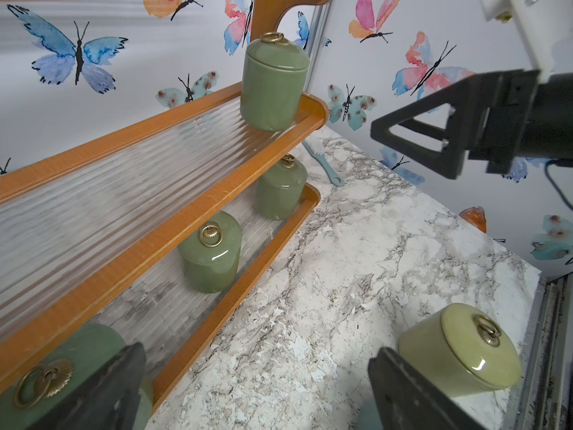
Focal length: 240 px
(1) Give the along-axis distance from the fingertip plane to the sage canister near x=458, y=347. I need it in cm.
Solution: approximately 10.1 centimetres
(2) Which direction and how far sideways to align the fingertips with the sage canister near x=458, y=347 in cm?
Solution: 20.7 centimetres to the right
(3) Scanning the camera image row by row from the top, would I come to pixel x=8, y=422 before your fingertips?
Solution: no
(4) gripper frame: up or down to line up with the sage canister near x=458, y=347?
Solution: down
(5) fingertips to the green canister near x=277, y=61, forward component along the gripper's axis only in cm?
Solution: approximately 23.0 centimetres
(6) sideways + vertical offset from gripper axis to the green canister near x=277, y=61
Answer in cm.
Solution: 2.3 centimetres to the right, 11.1 centimetres up
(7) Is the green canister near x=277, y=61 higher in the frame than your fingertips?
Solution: yes
